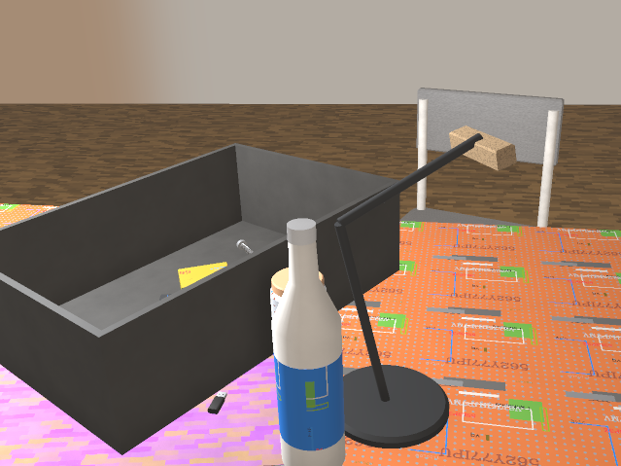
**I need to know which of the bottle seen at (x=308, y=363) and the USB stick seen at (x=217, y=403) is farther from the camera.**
The USB stick

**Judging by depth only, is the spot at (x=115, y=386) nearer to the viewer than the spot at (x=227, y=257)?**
Yes

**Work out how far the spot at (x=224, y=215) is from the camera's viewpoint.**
143.5 centimeters

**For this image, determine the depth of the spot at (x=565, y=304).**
112.9 centimeters

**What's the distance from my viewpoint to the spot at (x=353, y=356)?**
101.9 centimeters

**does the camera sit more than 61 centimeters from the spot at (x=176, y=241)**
Yes

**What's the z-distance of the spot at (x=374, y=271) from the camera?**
119.1 centimeters

